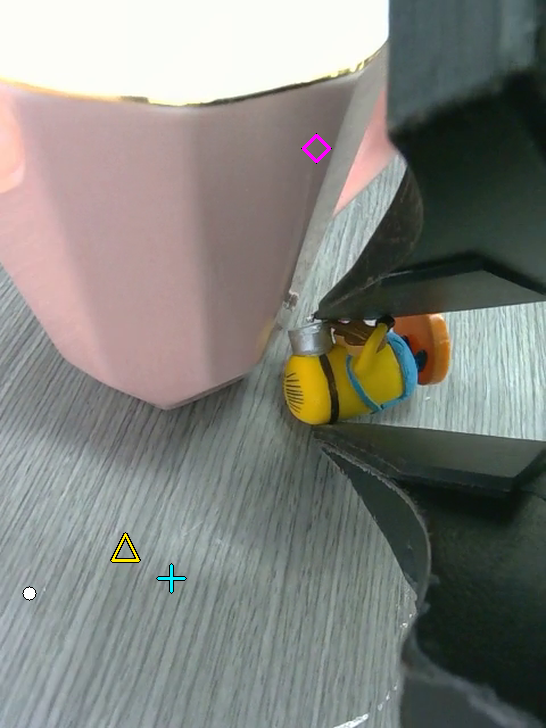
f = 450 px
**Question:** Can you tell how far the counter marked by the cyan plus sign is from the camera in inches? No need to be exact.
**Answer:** Its depth is about 5 in.

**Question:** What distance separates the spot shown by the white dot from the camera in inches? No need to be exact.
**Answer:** Somewhere near 5 in.

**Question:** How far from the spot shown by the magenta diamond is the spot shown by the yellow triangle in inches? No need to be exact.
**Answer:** roughly 5 in

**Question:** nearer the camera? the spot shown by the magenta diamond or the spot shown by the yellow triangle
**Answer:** The spot shown by the magenta diamond sits closer.

